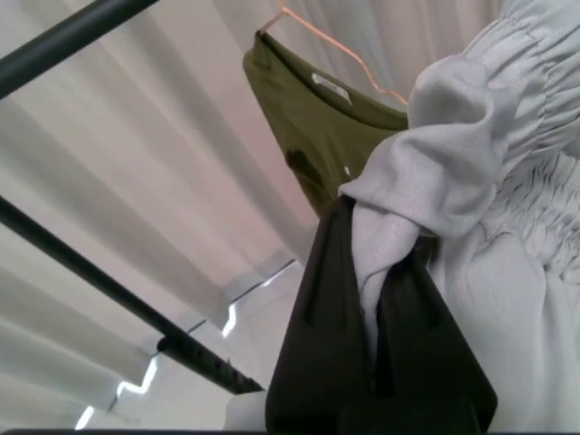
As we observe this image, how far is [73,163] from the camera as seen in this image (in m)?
1.12

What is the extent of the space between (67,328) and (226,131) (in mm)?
854

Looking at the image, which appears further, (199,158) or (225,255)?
(225,255)

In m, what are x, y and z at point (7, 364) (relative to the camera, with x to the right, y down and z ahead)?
(-0.882, 0.462, 1.293)

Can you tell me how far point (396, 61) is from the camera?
4.103ft

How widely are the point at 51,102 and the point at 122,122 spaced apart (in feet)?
0.54

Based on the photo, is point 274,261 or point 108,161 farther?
point 274,261

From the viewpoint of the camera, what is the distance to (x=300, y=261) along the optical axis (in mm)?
1502

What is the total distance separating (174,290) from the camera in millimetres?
1394

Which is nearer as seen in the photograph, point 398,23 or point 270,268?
point 398,23

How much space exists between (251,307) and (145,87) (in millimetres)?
902

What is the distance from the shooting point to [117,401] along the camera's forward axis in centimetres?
157.2

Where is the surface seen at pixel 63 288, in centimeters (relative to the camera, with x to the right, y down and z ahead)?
(-73.1, 23.0, 132.4)

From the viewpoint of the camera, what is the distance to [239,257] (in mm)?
1513

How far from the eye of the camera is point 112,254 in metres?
1.23

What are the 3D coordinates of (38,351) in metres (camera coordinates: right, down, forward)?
(-0.814, 0.434, 1.328)

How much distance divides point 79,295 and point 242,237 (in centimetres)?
56.9

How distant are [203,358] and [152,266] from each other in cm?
75.7

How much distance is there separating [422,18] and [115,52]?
0.90 metres

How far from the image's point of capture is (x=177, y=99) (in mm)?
1102

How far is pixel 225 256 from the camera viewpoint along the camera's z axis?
58.58 inches
